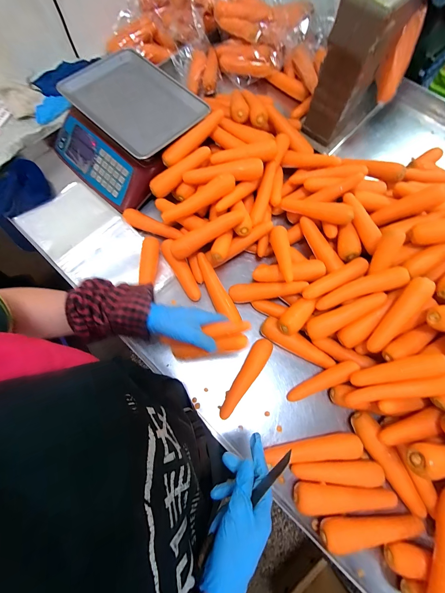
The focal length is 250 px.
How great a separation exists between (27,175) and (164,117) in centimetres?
38.6

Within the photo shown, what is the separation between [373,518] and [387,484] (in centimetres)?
6.4

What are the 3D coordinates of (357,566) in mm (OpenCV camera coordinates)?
(231, 464, 434)

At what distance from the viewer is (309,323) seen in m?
0.526

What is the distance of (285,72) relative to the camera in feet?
2.512

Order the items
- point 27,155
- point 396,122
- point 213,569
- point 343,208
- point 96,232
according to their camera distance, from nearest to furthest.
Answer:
point 213,569
point 343,208
point 96,232
point 27,155
point 396,122

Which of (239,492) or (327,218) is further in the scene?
(327,218)

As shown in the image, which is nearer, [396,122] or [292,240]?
[292,240]

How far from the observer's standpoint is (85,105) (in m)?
0.663

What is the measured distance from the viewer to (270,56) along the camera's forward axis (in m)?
0.748

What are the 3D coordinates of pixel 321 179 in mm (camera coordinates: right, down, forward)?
(241, -286, 617)

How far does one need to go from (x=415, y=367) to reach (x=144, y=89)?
89.8cm

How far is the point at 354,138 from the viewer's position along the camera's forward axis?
0.789 metres

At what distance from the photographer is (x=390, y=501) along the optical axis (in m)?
0.460

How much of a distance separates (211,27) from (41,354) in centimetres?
113.2

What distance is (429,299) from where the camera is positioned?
1.517 feet

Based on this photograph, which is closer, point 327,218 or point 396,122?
point 327,218

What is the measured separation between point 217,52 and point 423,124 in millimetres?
679

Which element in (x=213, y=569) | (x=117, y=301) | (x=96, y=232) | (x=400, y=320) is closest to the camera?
(x=213, y=569)

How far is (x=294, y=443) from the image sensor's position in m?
0.490

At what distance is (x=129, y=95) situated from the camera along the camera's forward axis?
675 millimetres

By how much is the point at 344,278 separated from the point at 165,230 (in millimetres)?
420

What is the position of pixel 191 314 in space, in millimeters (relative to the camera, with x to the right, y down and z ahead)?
(-51, 30, 421)
